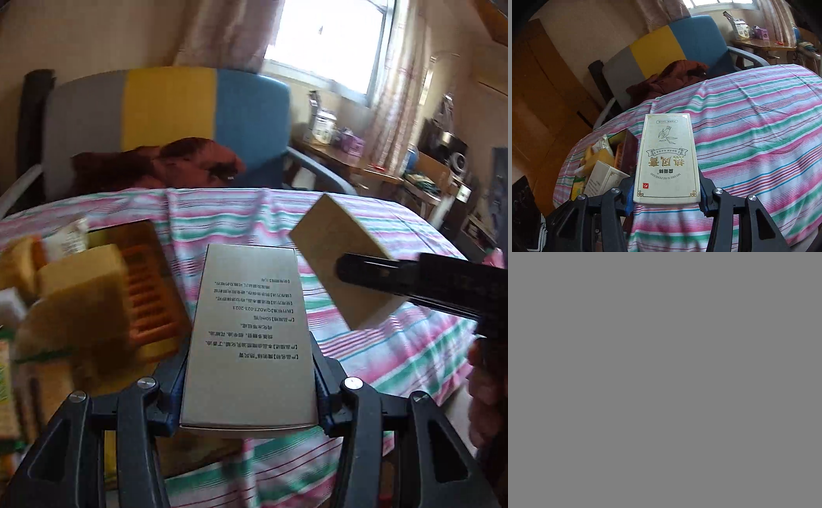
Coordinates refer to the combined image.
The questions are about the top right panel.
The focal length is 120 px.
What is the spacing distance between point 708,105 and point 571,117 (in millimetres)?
1313

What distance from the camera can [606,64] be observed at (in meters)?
0.873

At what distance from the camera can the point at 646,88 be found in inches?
25.53

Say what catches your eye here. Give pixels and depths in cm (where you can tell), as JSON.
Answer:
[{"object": "armchair", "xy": [686, 45], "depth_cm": 69.8}, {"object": "bed", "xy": [754, 135], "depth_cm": 19.8}, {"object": "maroon garment", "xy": [677, 77], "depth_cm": 61.5}, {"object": "cluttered wooden side table", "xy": [764, 45]}]

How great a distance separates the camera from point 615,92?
3.329ft

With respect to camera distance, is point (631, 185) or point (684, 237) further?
point (684, 237)

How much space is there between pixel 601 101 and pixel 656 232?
5.214 ft

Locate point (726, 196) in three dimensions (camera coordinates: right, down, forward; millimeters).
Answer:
(40, 41, 65)

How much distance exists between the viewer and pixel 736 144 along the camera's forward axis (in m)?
0.210

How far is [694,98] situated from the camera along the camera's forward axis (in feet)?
1.105

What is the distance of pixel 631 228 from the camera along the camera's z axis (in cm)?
17.2

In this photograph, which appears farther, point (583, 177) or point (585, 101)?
point (585, 101)

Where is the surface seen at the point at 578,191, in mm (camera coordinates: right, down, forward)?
(-257, 163, 251)

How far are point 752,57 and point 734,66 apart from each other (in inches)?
12.87

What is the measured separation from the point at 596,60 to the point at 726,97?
4.551 ft

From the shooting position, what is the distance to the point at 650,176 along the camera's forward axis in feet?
0.295

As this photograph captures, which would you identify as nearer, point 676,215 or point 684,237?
point 684,237

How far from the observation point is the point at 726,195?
67mm
